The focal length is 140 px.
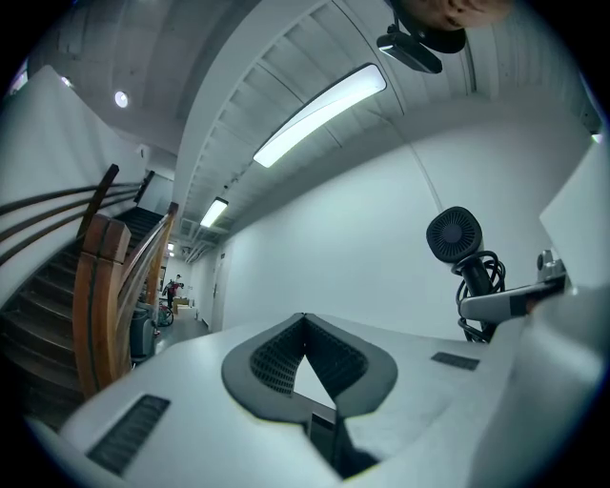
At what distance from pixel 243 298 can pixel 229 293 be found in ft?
2.254

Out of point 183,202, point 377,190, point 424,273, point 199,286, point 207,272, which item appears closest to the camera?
point 424,273

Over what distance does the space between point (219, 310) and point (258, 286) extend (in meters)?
1.724

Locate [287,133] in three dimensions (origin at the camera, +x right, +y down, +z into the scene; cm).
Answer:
(-13.6, -88.0, 98.9)

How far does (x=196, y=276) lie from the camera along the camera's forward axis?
216.49 inches

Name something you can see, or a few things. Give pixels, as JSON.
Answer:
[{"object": "hair dryer", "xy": [456, 234]}, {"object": "banister", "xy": [106, 287]}]

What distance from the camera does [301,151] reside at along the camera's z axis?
1.525 m

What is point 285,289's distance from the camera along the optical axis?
55.30 inches

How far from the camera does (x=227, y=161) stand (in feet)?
5.370

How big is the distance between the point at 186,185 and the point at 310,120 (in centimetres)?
197.7

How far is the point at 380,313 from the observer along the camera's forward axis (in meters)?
0.766

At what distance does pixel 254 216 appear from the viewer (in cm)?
247.0

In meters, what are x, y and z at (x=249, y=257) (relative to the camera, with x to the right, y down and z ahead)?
(-0.864, 0.227, 2.172)

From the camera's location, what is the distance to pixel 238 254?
251.7 cm

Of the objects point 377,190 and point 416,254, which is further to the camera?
point 377,190

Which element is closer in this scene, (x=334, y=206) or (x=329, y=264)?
(x=329, y=264)

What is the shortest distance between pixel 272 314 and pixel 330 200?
1316mm

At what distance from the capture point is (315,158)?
1.625 meters
